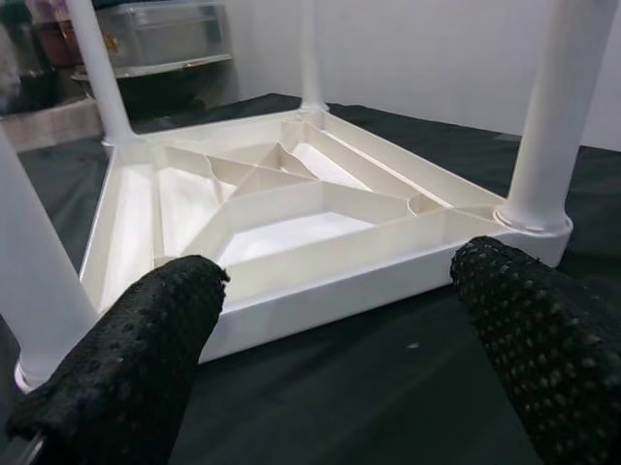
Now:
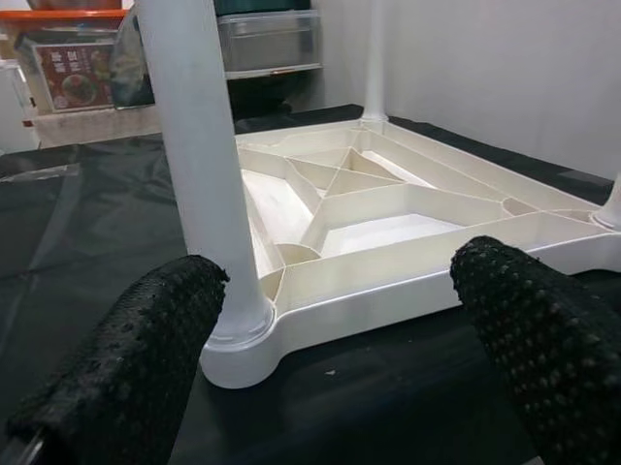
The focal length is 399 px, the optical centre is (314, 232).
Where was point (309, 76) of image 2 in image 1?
[218, 68]
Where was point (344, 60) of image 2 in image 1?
[259, 48]
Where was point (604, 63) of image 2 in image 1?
[519, 37]
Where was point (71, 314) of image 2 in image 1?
hidden
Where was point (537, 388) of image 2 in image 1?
on the gripper
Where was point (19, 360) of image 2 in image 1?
hidden
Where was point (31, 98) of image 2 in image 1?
out of view
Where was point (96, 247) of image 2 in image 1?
hidden
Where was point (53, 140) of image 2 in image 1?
out of view
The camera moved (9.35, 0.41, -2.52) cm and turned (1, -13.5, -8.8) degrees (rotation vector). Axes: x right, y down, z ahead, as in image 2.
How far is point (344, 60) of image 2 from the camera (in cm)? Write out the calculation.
In image 1: (259, 48)
Lens distortion: small
With the camera's turn undone = (259, 48) rotated by (-1, 13.5, 8.8) degrees = (381, 57)
Shift in x = 381 - 344 = 37 px
Pixels from centre = 381 - 314 = 67 px
Depth = (focal length * move right - pixels from centre * move ahead) / shift = (399 * 9.35 - 67 * (-2.52)) / 37 = (3730.65 - (-168.84)) / 37 = 3899.49 / 37 = 105.4 cm
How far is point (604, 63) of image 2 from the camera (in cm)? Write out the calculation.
In image 1: (519, 37)
Lens distortion: small
With the camera's turn undone = (519, 37) rotated by (-1, 13.5, 8.8) degrees = (689, 58)
Shift in x = 689 - 604 = 85 px
Pixels from centre = 689 - 314 = 375 px
Depth = (focal length * move right - pixels from centre * move ahead) / shift = (399 * 9.35 - 375 * (-2.52)) / 85 = (3730.65 - (-945)) / 85 = 4675.65 / 85 = 55.0 cm
